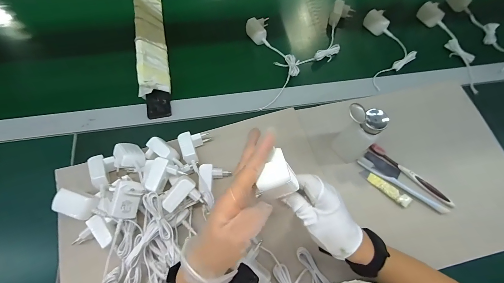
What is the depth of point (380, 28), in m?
0.589
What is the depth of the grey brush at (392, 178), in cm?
48.1
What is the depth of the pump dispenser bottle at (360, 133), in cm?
44.5
